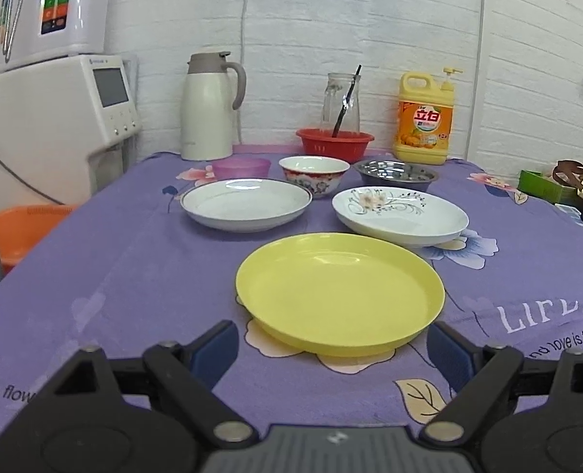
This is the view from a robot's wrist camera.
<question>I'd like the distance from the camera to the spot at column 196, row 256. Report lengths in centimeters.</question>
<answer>Looking through the camera, the spot at column 196, row 256 is about 37.2 cm away.</answer>
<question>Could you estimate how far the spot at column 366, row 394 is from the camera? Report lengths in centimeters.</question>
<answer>The spot at column 366, row 394 has a depth from the camera of 19.8 cm.</answer>
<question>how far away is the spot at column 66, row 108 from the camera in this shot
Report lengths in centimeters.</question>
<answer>The spot at column 66, row 108 lies at roughly 63.7 cm from the camera.</answer>
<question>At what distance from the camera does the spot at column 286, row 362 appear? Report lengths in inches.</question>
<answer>From where the picture was taken, the spot at column 286, row 362 is about 9.3 in away.</answer>
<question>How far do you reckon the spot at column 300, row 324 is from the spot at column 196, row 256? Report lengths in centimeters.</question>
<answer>The distance of the spot at column 300, row 324 from the spot at column 196, row 256 is about 15.3 cm.</answer>
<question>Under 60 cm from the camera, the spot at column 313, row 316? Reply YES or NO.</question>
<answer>YES</answer>
